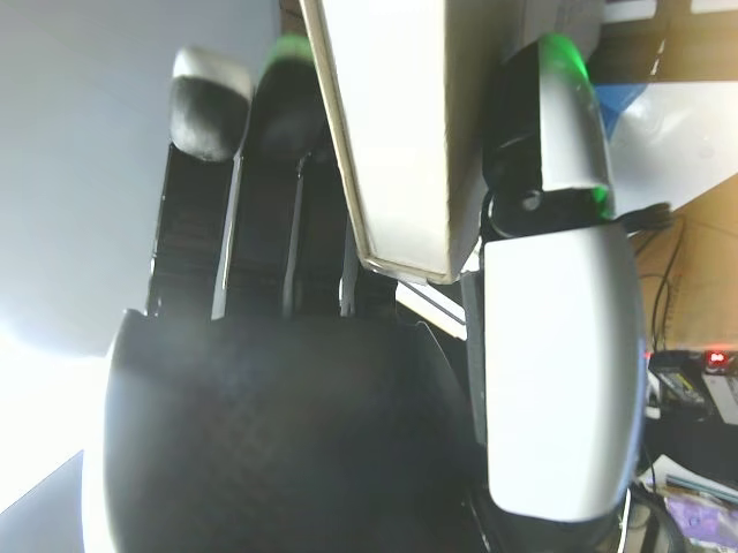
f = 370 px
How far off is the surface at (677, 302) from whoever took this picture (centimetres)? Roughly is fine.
It's roughly 71 centimetres from the lens.
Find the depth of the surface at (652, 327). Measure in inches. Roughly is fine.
Roughly 28 inches from the viewpoint.
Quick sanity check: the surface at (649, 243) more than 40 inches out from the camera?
no
